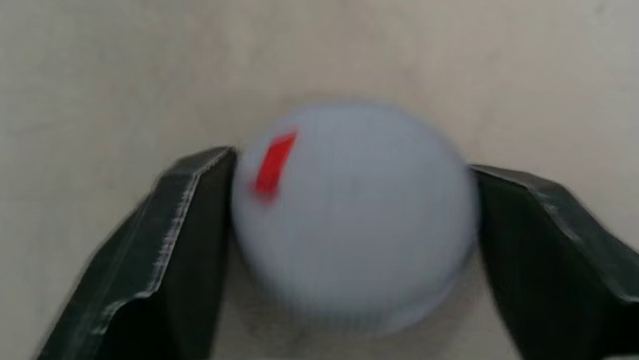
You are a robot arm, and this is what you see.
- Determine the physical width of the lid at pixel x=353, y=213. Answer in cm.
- 4.6cm wide.
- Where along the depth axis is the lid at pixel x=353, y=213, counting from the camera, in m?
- The lid at pixel x=353, y=213 sits about 0.081m away.
